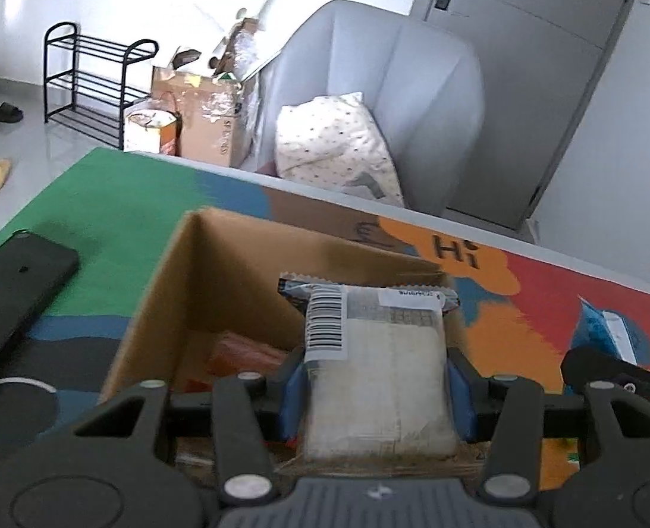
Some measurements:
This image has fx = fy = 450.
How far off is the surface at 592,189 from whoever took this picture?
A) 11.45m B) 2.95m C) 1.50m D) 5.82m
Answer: C) 1.50m
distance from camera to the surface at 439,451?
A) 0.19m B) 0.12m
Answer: B) 0.12m
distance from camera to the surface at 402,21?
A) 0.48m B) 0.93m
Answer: B) 0.93m
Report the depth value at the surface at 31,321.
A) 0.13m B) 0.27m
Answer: B) 0.27m
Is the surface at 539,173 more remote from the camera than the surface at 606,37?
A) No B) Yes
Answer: B) Yes
